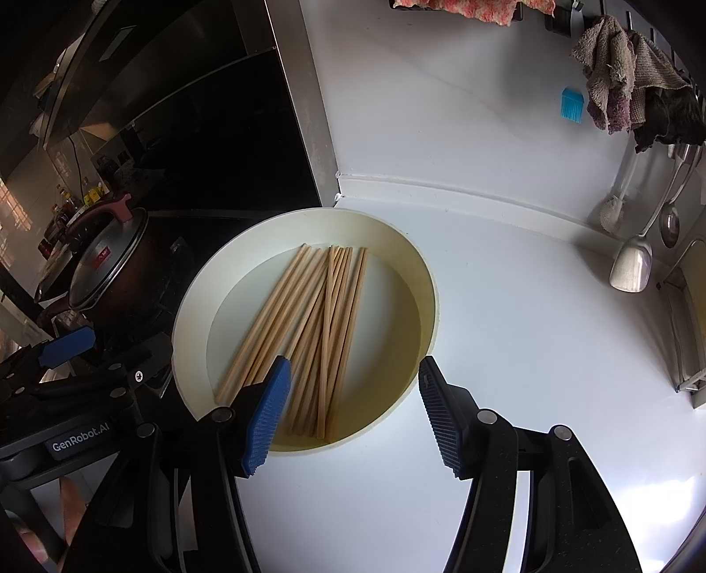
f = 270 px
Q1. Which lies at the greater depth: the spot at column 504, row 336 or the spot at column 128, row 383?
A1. The spot at column 504, row 336

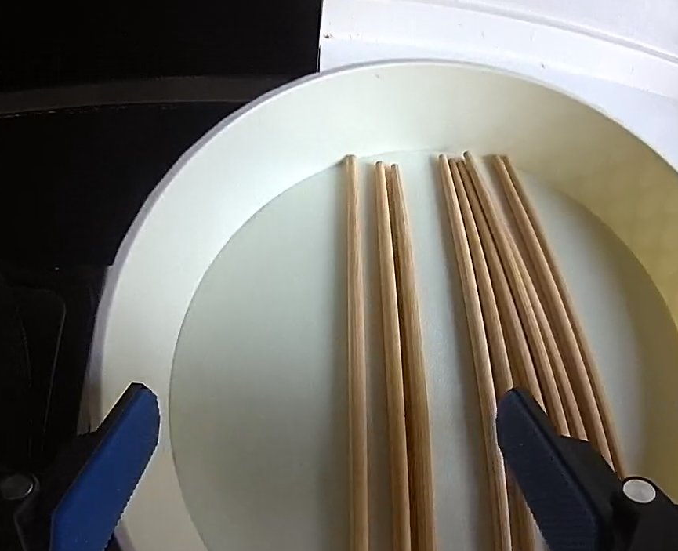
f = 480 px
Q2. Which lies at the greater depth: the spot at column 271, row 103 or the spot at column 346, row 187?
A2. The spot at column 346, row 187

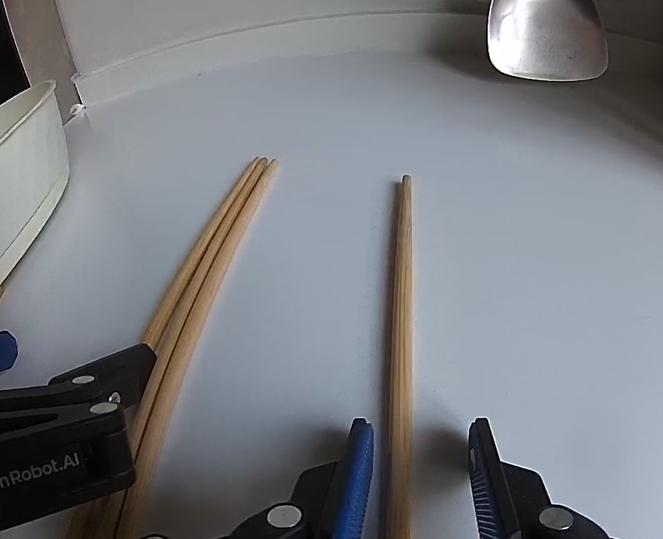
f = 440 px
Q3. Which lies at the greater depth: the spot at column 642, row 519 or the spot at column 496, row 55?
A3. The spot at column 496, row 55

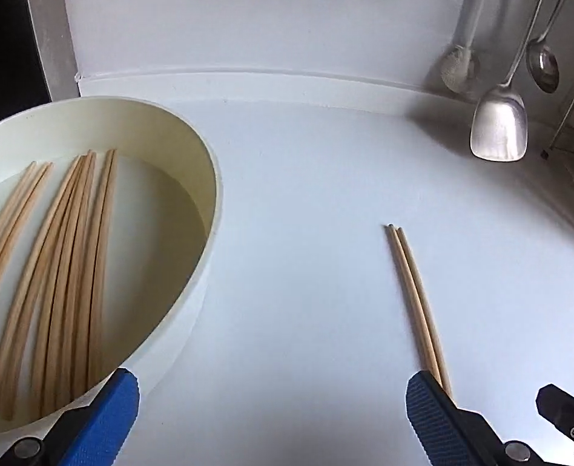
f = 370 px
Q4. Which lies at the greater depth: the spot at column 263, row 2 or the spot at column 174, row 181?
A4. The spot at column 263, row 2

